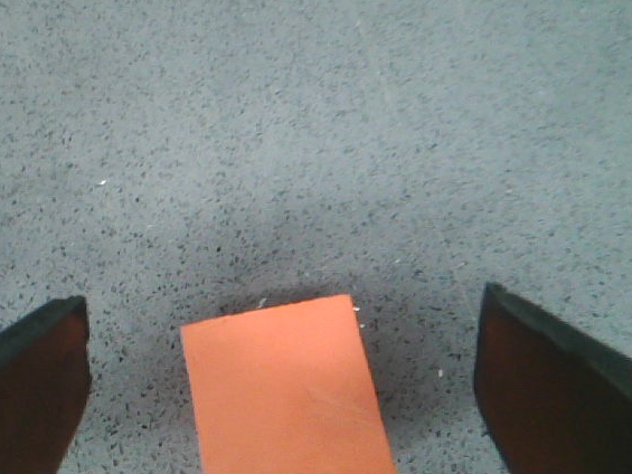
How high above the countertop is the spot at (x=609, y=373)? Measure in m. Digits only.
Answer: 0.172
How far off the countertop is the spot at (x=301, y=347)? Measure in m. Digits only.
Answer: 0.060
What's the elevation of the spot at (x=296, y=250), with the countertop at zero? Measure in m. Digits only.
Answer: 0.000
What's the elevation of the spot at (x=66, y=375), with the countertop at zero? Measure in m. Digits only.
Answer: 0.142
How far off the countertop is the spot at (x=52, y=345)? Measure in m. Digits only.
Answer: 0.149
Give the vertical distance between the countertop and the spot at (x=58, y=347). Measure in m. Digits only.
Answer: 0.147
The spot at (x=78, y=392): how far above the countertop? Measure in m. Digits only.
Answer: 0.136
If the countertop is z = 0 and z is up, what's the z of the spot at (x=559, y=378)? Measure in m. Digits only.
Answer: 0.163
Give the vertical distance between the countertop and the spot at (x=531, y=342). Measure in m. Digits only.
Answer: 0.159
